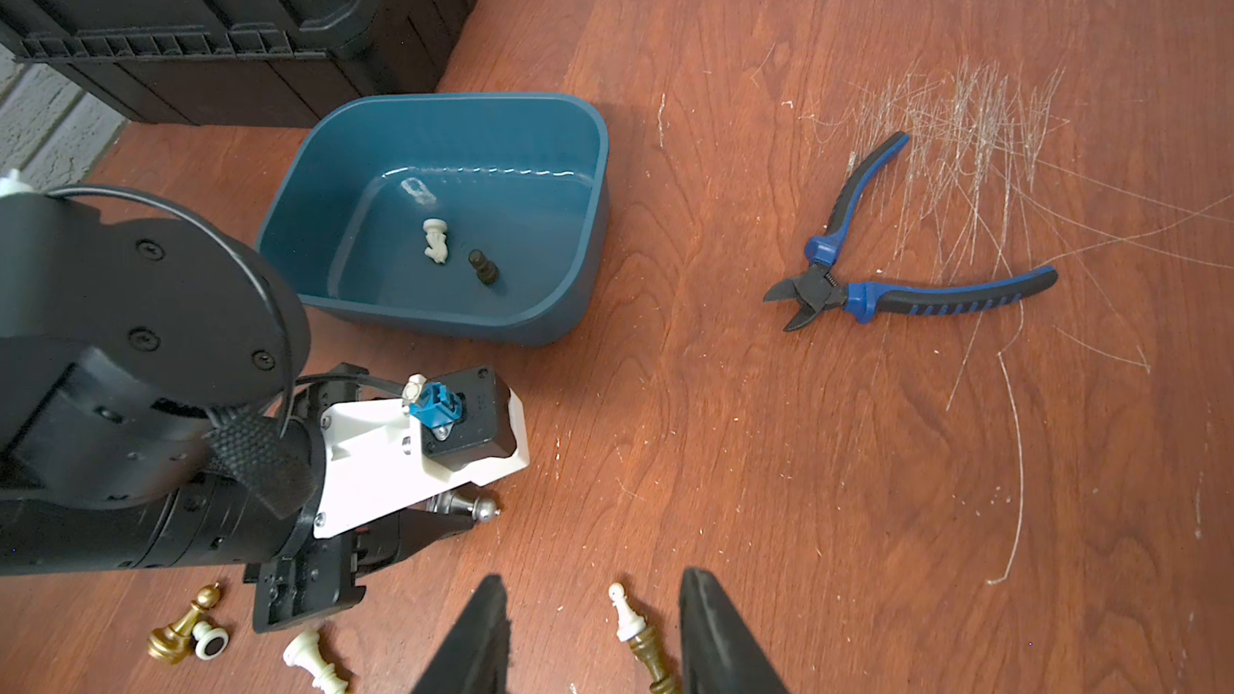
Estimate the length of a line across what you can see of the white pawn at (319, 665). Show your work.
Real span ≈ 4.1 cm
Edges: (292, 640), (346, 690)
Span in pixels = sqrt((346 - 292)^2 + (690 - 640)^2) = 74 px
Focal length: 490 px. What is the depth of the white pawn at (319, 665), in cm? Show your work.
Depth = focal length * real span / span in pixels = 490 * 4.1 / 74 = 27.1 cm
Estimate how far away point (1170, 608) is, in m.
0.222
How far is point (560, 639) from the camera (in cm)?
26.8
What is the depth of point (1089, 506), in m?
0.241
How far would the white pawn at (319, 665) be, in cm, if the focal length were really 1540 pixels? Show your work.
Depth = focal length * real span / span in pixels = 1540 * 4.1 / 74 = 85.3 cm
